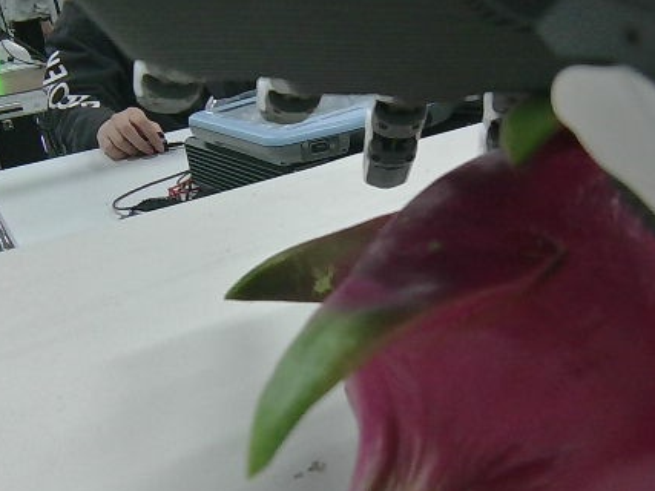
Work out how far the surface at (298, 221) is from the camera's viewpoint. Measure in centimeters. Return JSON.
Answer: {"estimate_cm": 43.6}
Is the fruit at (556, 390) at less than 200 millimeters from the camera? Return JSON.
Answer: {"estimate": true}
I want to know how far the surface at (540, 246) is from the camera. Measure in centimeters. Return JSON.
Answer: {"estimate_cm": 13.1}
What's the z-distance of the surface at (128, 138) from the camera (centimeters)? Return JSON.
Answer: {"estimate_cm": 103.6}
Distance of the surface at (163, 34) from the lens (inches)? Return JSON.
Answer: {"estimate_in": 3.6}
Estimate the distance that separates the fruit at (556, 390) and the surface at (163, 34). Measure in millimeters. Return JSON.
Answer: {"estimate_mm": 91}
